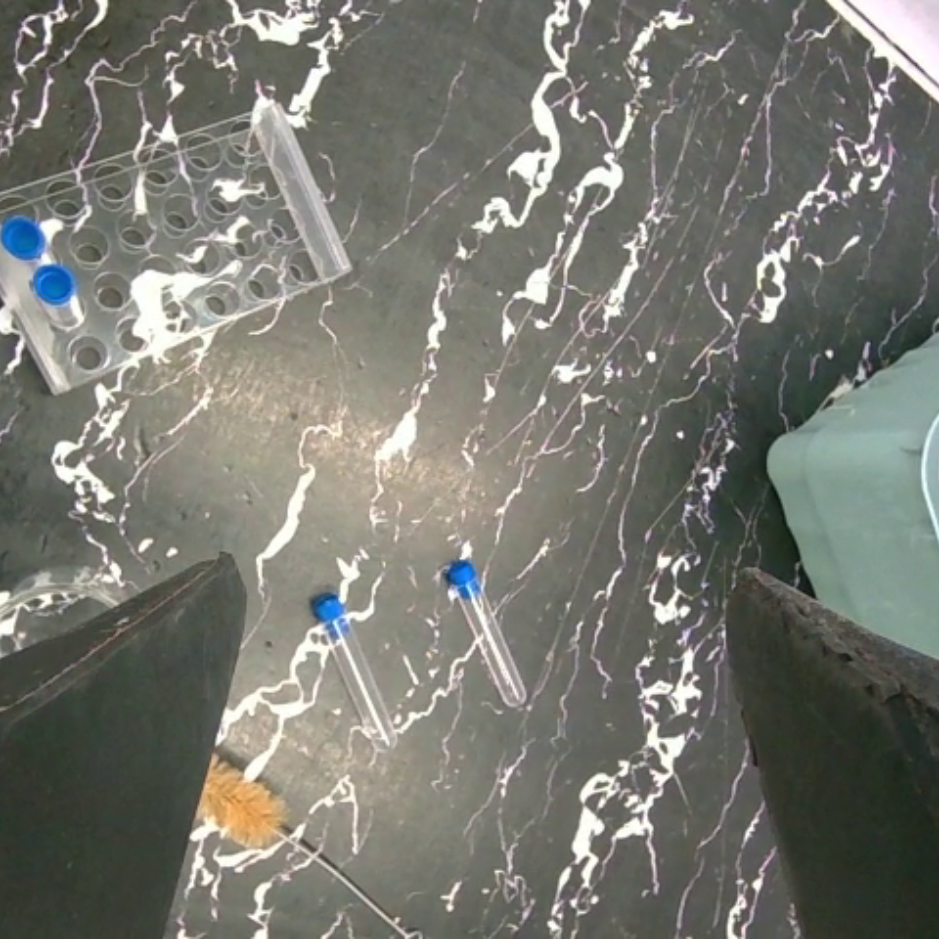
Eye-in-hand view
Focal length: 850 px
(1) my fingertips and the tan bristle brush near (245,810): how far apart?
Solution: Around 11.6 in, I'd say.
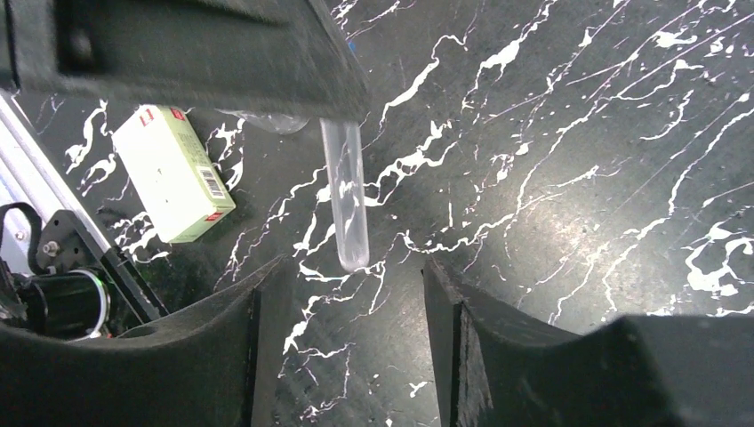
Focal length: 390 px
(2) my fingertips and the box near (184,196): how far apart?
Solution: Around 8.5 in, I'd say.
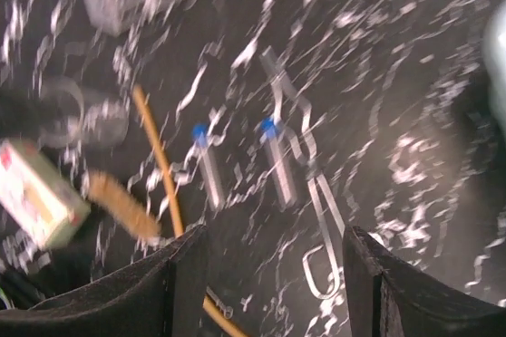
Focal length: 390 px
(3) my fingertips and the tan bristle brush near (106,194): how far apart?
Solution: Around 12.4 in, I'd say.
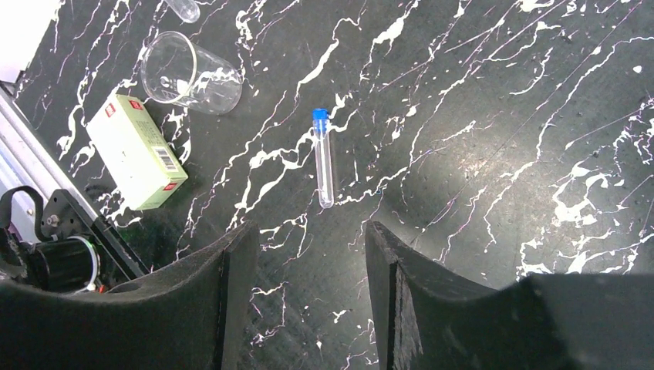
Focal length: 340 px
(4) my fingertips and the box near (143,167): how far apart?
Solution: Around 9.9 in, I'd say.
